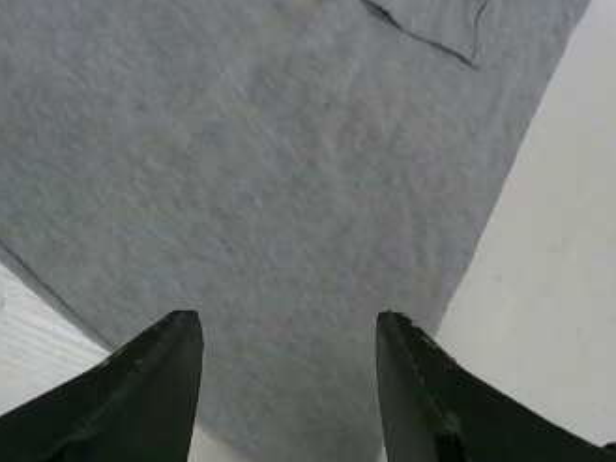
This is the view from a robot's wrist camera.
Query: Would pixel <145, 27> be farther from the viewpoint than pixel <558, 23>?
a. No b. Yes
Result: a
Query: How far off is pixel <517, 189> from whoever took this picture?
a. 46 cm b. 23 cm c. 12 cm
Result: a
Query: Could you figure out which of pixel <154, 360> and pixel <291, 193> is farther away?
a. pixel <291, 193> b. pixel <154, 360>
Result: a
